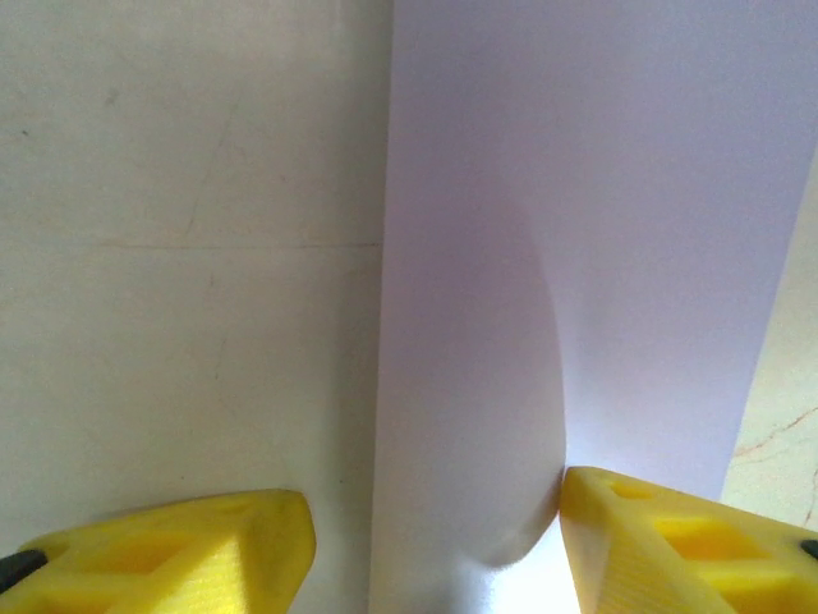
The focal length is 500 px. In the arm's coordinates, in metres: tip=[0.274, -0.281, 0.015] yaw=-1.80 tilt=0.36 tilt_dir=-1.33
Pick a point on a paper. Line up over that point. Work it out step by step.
Paper: pixel (601, 159)
Where the gripper would land: (418, 493)
Gap right in the picture: about 0.032 m
Gap up in the picture: about 0.059 m
Picture right, in the arm's axes = (cos(yaw), sin(yaw)) = (cos(-1.80), sin(-1.80)) = (-0.227, -0.974)
Picture up, in the arm's axes = (-sin(yaw), cos(yaw)) = (0.974, -0.227)
Move = gap right * picture right + gap up * picture up = 0.032 * (-0.227, -0.974) + 0.059 * (0.974, -0.227) = (0.050, -0.045) m
Target = tip + move = (0.274, -0.281) + (0.050, -0.045) = (0.324, -0.326) m
Distance to move = sqrt(0.050^2 + (-0.045)^2) = 0.067 m
Already lined up (within 0.02 m)? 0.067 >= 0.02, so no
